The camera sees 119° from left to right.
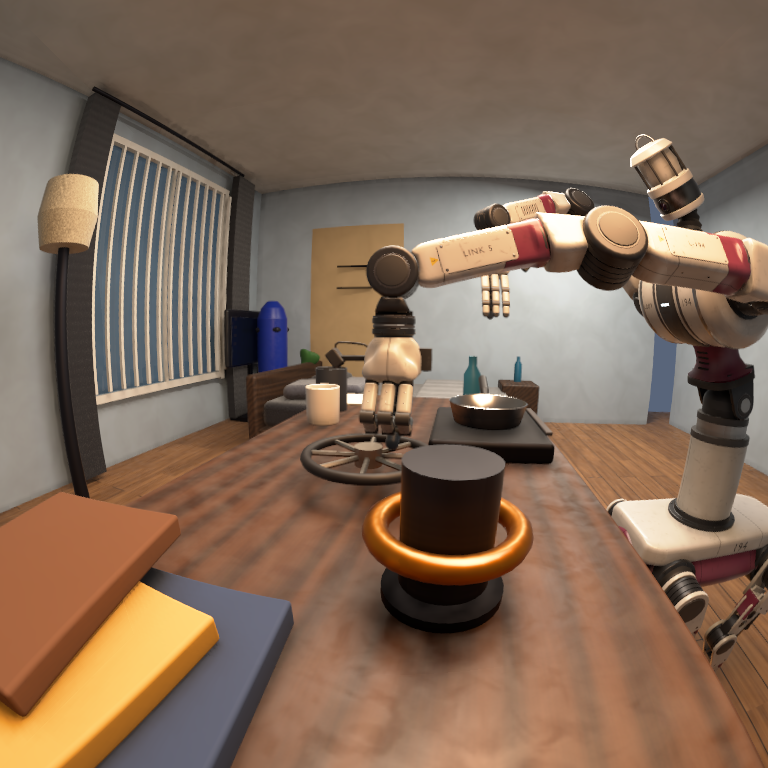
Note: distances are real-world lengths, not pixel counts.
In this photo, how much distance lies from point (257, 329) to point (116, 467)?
2.114 meters

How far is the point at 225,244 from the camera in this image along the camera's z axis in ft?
11.321

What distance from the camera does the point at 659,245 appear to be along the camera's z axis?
1.272ft

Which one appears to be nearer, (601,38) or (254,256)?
(601,38)

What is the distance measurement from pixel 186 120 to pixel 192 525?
3.278 m

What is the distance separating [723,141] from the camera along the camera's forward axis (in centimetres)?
167.5

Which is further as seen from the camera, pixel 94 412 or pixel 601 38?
pixel 94 412

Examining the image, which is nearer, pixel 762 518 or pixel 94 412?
pixel 762 518

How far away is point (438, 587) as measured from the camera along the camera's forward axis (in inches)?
9.93

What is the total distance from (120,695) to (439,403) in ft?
3.648

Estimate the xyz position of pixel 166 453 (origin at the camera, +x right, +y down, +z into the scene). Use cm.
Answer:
(-178.9, 57.2, 265.3)

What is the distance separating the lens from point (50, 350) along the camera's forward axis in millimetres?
1704

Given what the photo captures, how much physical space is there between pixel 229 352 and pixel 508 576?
3.624 metres

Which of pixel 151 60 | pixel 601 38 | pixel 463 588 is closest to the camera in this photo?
pixel 463 588

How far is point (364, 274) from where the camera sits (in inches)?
160.27

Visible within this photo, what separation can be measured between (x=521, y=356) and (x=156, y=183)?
393.8cm

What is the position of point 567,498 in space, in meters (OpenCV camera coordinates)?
(0.263, 0.164, 0.470)

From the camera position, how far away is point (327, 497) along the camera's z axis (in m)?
0.493

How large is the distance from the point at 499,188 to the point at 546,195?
11.068 feet

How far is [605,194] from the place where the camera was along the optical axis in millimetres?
3382

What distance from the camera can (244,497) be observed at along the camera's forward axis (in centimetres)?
47.5

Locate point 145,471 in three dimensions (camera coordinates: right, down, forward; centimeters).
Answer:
(-172.2, 63.2, 224.3)

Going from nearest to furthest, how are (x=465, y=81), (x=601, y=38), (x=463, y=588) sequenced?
1. (x=463, y=588)
2. (x=601, y=38)
3. (x=465, y=81)
